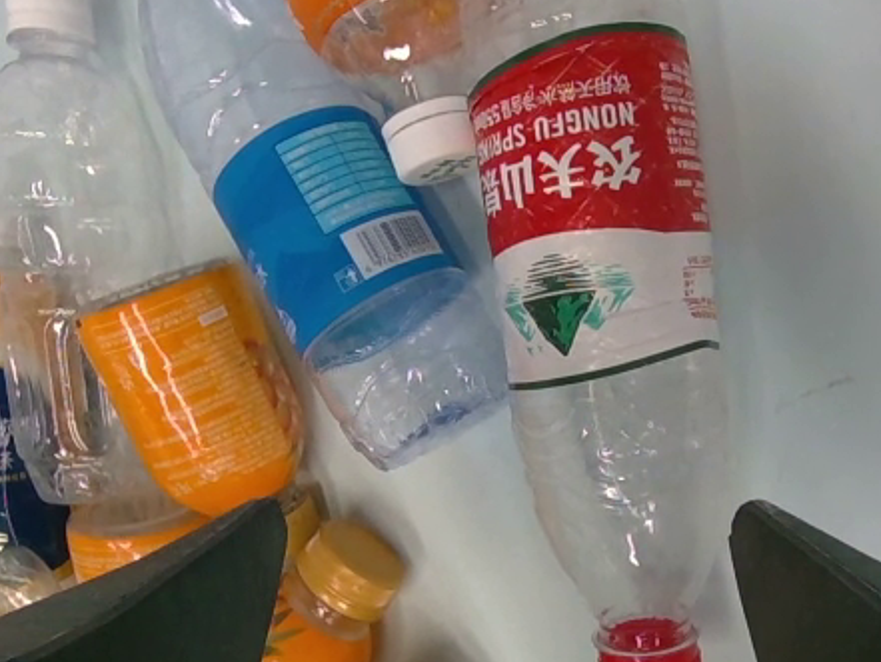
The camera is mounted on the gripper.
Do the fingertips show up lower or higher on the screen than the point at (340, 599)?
higher

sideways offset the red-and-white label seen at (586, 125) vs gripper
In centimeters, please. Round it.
right by 2 cm

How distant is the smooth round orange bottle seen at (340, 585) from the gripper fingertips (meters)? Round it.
~0.16 m

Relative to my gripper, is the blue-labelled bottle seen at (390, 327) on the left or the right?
left

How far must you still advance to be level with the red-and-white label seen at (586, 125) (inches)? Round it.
~4 in

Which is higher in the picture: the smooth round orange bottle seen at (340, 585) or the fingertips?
the fingertips

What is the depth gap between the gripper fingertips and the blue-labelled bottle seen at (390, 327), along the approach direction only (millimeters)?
~90 mm

